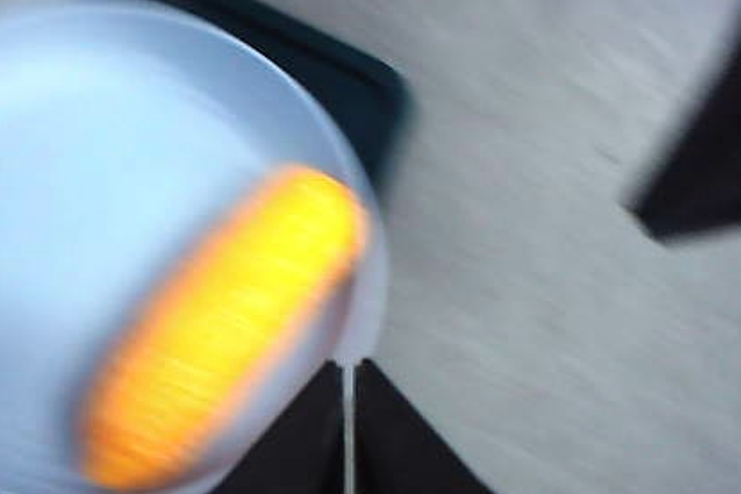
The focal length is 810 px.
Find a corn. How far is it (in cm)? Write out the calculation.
Location: (219, 324)
Opposite edges: (91, 480), (334, 181)
Span in the image = sqrt((334 - 91)^2 + (480 - 181)^2) = 385 px
Physical span ≈ 14.1 cm
Distance = focal length * physical span / span in the image = 810 * 14.1 / 385 = 29.7 cm
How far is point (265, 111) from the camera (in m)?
0.36
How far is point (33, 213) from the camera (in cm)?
33.4
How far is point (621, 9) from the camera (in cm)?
47.3
